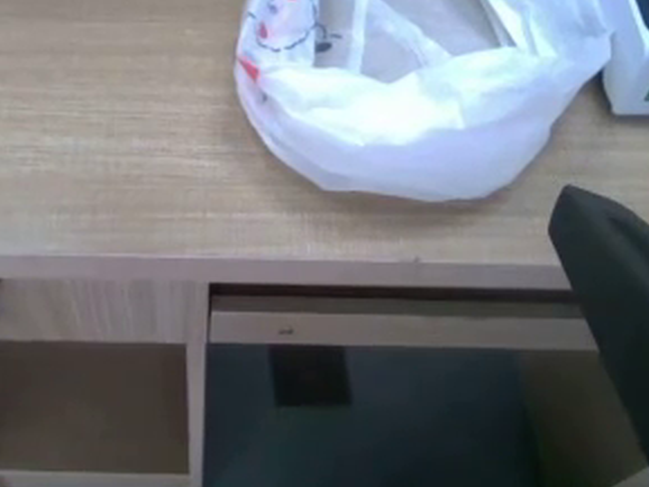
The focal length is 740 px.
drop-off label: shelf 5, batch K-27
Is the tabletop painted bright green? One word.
No
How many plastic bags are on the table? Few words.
Just one bag
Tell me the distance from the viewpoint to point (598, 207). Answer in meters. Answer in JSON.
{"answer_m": 0.130}
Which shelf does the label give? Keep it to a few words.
Shelf 5
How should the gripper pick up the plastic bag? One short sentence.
Pinch a gathered fold near the top and lift slowly so the thin plastic doesn't tear.
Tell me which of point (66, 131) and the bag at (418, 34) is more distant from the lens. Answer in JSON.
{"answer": "bag at (418, 34)"}
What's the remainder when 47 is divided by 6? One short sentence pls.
The remainder is 5, since 6 times 7 is 42.
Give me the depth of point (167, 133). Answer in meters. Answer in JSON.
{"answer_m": 0.470}
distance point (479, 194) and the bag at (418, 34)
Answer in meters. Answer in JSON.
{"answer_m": 0.145}
